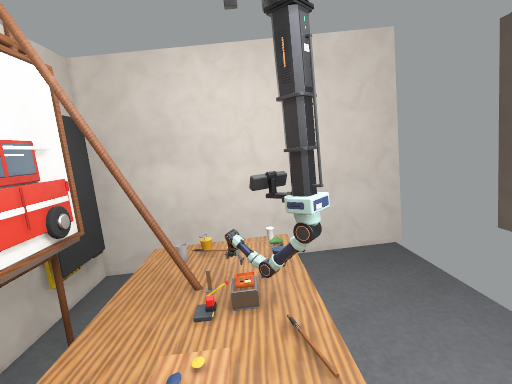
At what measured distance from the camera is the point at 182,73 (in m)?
4.10

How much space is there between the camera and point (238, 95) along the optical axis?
4.17 metres

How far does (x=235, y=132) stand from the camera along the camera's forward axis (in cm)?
424.0

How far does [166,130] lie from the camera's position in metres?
4.19

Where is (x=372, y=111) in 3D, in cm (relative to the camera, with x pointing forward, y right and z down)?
(428.4, 167.2, -115.5)

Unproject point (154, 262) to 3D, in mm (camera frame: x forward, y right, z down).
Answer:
(2569, -873, 607)

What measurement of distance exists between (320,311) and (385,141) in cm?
347.5

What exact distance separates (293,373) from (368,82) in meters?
4.07

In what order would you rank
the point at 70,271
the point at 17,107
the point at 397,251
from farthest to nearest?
the point at 397,251 → the point at 70,271 → the point at 17,107

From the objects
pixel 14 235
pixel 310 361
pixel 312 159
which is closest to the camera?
pixel 310 361

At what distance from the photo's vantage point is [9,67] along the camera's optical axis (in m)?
1.90

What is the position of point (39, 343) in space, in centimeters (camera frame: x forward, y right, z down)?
(288.5, -209.3, 146.4)

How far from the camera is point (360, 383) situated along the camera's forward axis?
1.07 meters

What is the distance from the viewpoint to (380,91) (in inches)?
167.33

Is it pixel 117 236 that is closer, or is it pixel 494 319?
pixel 494 319

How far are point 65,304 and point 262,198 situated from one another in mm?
2660

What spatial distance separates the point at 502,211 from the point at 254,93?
419.4 centimetres

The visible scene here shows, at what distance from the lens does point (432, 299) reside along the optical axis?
2914mm

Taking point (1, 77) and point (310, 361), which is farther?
point (1, 77)

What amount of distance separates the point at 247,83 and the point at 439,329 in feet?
11.61

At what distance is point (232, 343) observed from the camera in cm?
137.3

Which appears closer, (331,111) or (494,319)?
(494,319)

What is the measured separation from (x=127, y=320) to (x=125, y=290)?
1.438 ft
